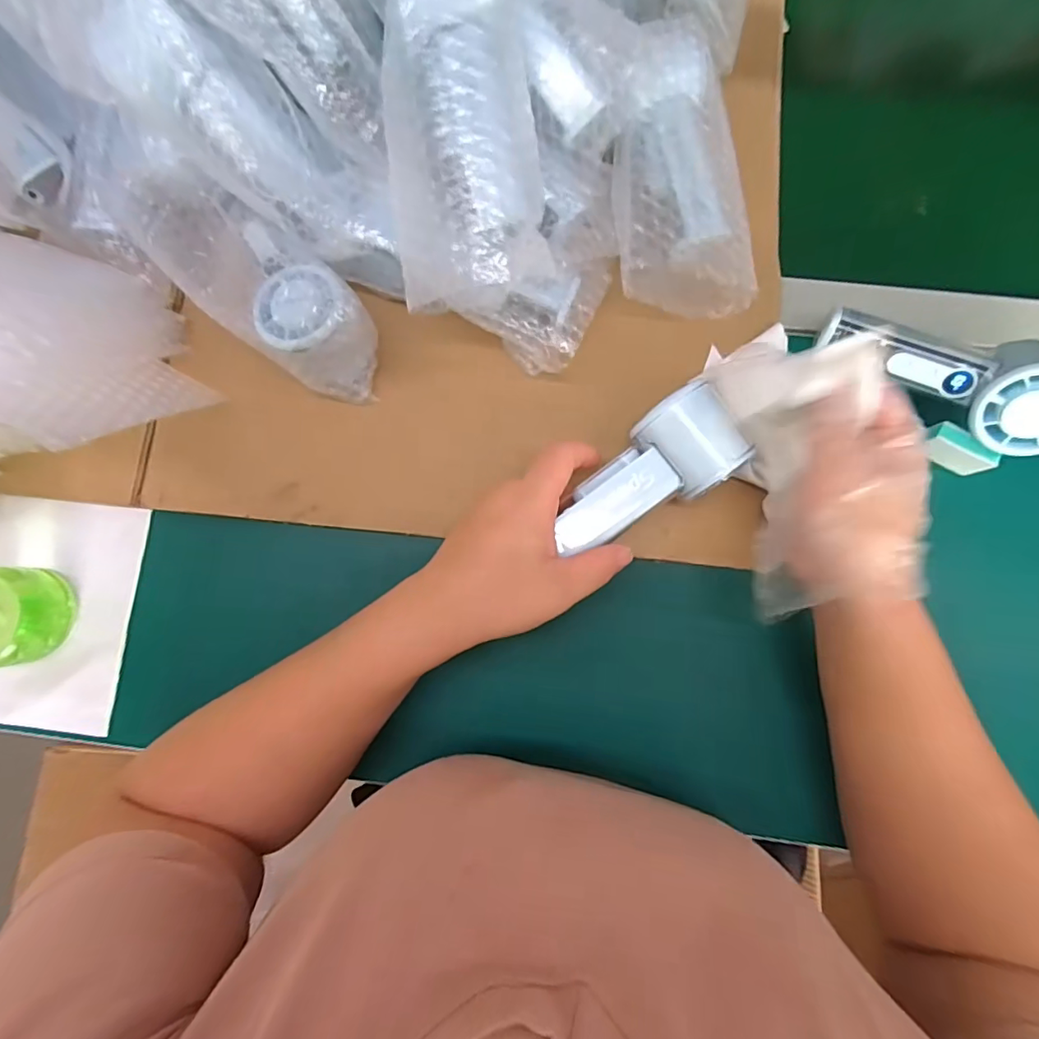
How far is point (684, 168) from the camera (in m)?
0.318
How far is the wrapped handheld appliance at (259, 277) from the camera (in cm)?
34.8
